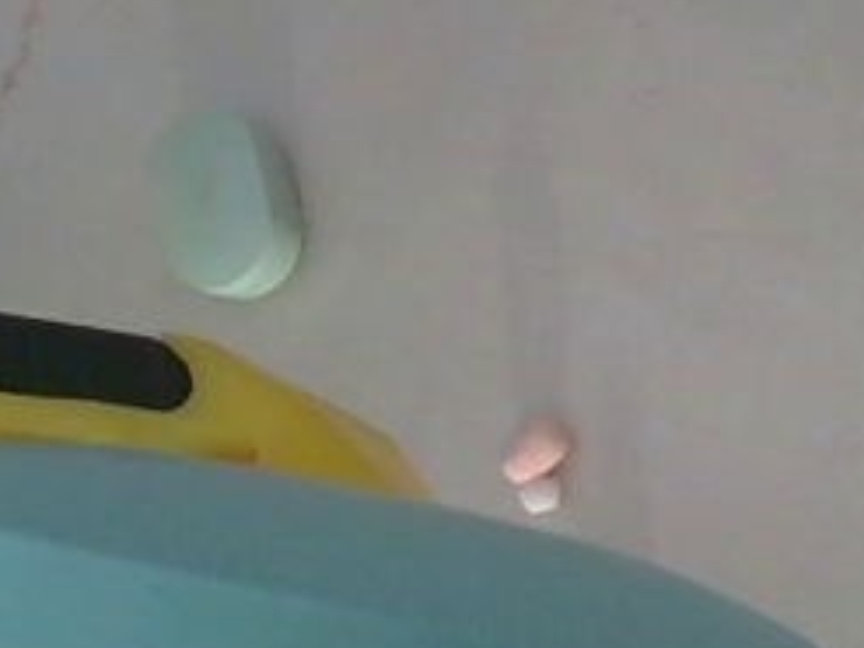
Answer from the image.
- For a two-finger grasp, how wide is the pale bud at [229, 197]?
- Edge to edge, the pale bud at [229, 197] spans 1.6 inches.
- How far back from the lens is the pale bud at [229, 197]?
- Seen from the camera, the pale bud at [229, 197] lies at a depth of 16.5 inches.
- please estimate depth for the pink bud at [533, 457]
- As far as I can tell, the pink bud at [533, 457] is 15.5 inches from the camera.
